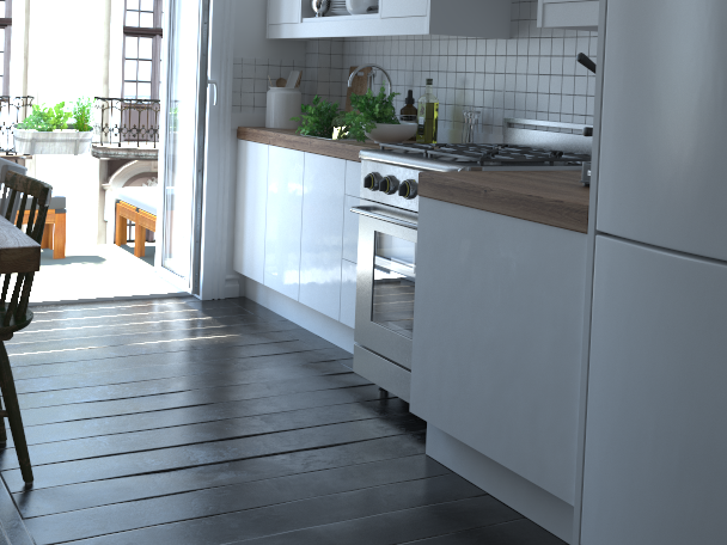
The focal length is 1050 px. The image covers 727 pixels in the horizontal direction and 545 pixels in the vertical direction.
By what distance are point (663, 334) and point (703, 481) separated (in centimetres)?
30

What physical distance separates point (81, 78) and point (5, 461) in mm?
10501

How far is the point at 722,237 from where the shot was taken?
6.96 ft

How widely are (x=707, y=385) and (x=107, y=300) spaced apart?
144 inches

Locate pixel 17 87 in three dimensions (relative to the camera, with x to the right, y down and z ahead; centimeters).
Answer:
(-420, -223, 1267)

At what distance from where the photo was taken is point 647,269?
231 centimetres

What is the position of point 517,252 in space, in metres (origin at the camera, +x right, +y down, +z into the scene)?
(0.40, -0.05, 2.77)

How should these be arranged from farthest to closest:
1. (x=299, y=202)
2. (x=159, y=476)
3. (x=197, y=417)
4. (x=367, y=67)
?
1. (x=367, y=67)
2. (x=299, y=202)
3. (x=197, y=417)
4. (x=159, y=476)

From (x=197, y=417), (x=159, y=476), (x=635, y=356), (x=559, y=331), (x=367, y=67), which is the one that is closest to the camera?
(x=635, y=356)

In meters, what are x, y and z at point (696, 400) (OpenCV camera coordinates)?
(0.69, 0.26, 2.22)

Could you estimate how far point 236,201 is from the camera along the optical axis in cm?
539

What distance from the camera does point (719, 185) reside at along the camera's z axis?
2116 mm

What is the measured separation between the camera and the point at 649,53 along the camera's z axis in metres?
2.25

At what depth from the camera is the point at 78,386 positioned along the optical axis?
391 centimetres

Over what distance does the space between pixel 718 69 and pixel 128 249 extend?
204 inches

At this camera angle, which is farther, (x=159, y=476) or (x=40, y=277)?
(x=40, y=277)

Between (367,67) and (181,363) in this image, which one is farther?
(367,67)

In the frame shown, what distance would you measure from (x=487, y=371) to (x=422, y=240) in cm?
47

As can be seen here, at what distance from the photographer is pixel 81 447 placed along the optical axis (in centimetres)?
332

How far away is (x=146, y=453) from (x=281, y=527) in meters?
0.66

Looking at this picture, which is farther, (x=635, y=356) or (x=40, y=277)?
(x=40, y=277)

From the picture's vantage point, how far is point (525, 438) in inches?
110

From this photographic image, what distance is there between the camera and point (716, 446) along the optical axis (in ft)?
7.18
